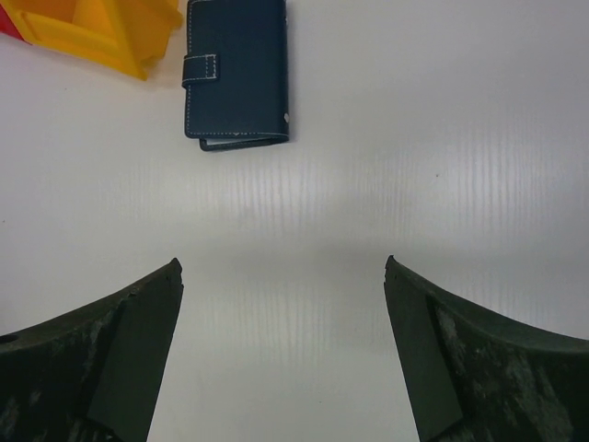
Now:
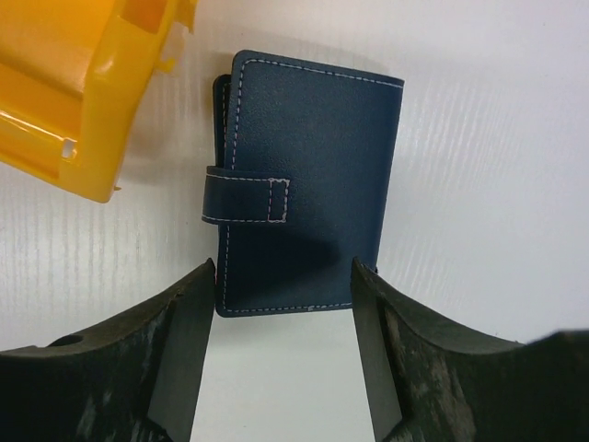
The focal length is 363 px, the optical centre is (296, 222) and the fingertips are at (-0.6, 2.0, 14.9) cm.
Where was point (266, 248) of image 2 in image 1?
[209, 95]
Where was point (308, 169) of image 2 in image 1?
[230, 48]
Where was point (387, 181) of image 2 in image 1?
[286, 54]
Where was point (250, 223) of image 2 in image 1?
[198, 80]
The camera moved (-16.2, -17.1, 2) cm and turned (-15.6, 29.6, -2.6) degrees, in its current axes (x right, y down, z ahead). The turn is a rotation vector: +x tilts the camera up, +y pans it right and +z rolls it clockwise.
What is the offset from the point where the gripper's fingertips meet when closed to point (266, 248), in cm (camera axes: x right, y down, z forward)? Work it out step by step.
In image 1: (209, 95)
Lens distortion: small
Corrected for the turn = (209, 95) rotated by (15.6, -29.6, 2.6) degrees = (-79, -123)
Shift in y = -123 - 248 = -371 px
Pixels from centre = -123 - 222 = -345 px
Depth = (focal length * move down - pixels from centre * move ahead) / shift = (363 * (-17.1) - (-345) * 2) / (-371) = (-6207.3 - (-690)) / (-371) = -5517.3 / (-371) = 14.9 cm
Right of the camera = (x - centre x) * depth / focal length = (266 - 296) * 14.9 / 363 = -1.2 cm
Down from the camera = (y - centre y) * depth / focal length = (248 - 222) * 14.9 / 363 = 1.1 cm
From the fingertips = (right, down, depth) - fingertips = (-1.2, 1.1, 14.9) - (-0.6, 2.0, 14.9) = (-0.6, -0.9, 0.0) cm
Between the fingers? maybe
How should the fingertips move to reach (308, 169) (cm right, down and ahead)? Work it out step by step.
In image 1: (230, 48)
Lens distortion: small
Corrected for the turn = (230, 48) rotated by (15.6, -29.6, 2.6) degrees = (-44, -198)
Shift in y = -198 - 169 = -367 px
Pixels from centre = -198 - 222 = -420 px
Depth = (focal length * move down - pixels from centre * move ahead) / shift = (363 * (-17.1) - (-420) * 2) / (-367) = (-6207.3 - (-840)) / (-367) = -5367.3 / (-367) = 14.6 cm
Right of the camera = (x - centre x) * depth / focal length = (308 - 296) * 14.6 / 363 = 0.5 cm
Down from the camera = (y - centre y) * depth / focal length = (169 - 222) * 14.6 / 363 = -2.1 cm
From the fingertips = (right, down, depth) - fingertips = (0.5, -2.1, 14.6) - (-0.6, 2.0, 14.9) = (1.1, -4.1, -0.3) cm
Between the fingers? no
